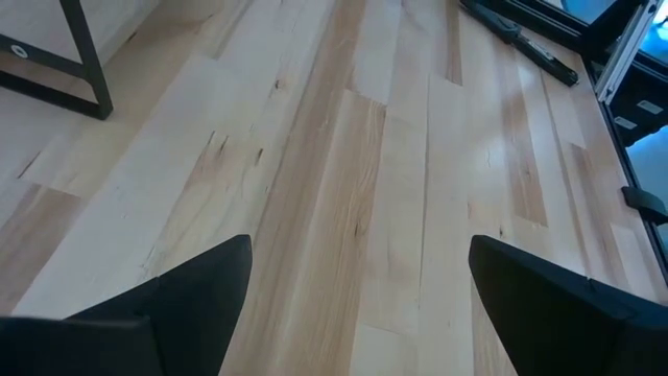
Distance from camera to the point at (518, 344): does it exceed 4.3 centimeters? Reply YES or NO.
YES
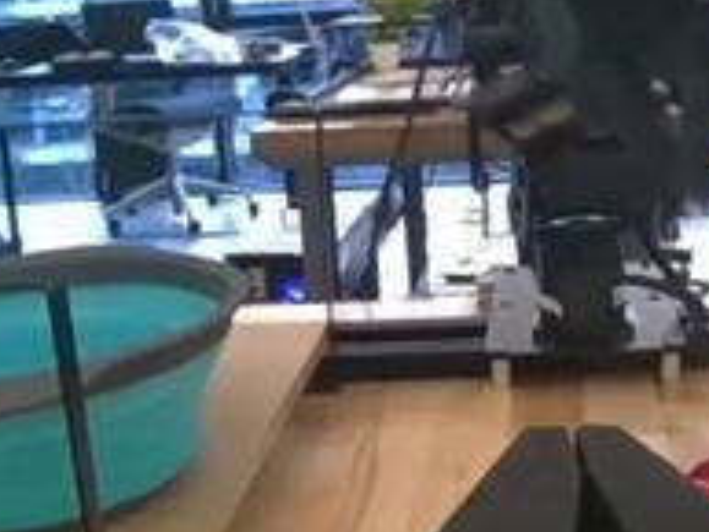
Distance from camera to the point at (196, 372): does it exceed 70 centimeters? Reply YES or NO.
NO
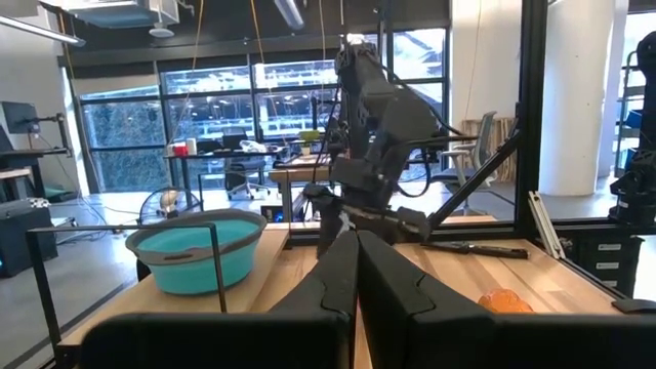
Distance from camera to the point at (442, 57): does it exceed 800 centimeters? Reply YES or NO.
NO
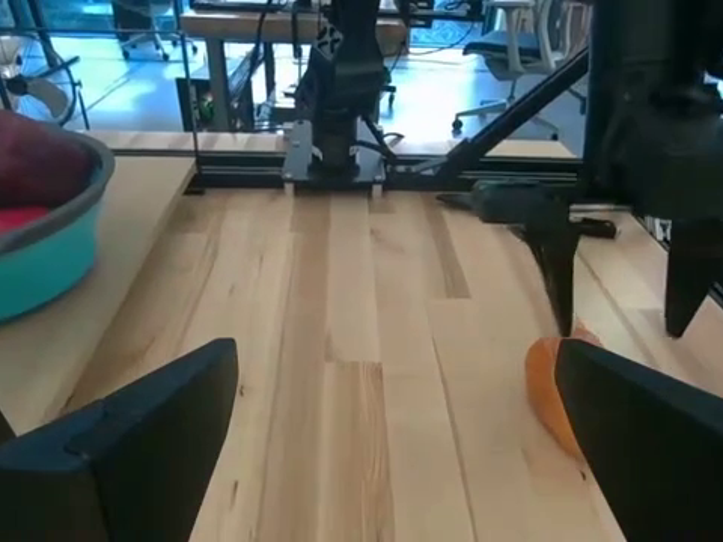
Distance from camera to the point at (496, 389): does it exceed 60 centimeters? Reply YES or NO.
NO
